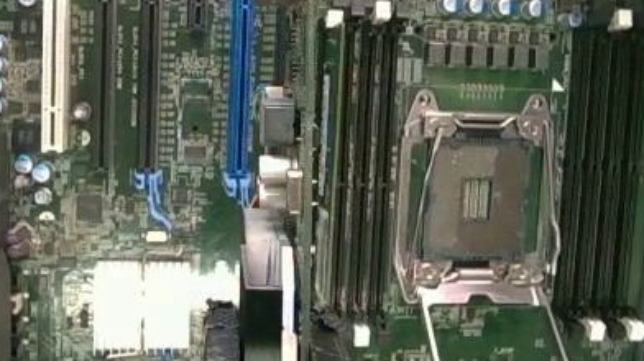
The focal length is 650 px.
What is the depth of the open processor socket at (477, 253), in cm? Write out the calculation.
Real size ≈ 8.2 cm
Edge pixels: (394, 262), (558, 246)
Size in the image = √((558 − 394)² + (262 − 246)²) = 165 px
Depth = focal length × real size ÷ size in the image = 650 × 8.2 ÷ 165 = 32.3 cm
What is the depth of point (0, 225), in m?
0.277
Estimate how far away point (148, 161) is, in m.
0.289
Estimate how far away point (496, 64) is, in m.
0.301
